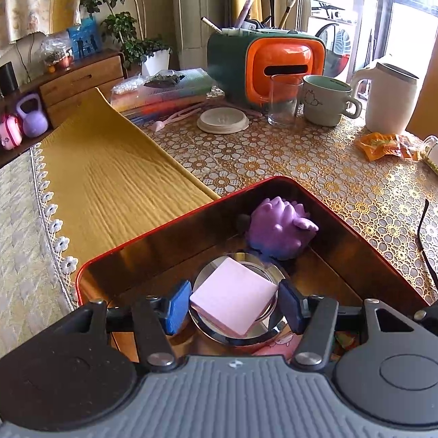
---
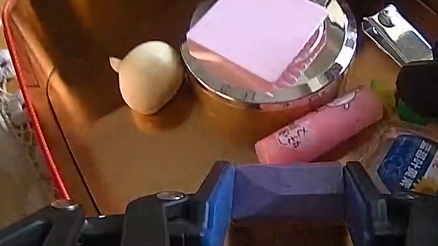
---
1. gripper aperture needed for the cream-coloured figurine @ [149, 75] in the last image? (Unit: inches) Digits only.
1.2
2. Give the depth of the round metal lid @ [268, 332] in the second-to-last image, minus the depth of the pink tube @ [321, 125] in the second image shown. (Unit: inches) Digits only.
-1.3
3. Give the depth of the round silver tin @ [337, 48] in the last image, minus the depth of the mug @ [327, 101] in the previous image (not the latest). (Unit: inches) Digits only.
-6.2
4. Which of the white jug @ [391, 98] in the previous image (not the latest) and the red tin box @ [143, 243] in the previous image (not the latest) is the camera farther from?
white jug
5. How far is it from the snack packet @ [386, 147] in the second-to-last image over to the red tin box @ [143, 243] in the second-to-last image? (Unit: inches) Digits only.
14.5
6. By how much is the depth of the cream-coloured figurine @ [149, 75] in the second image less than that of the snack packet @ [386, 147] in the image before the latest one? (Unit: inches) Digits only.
5.4
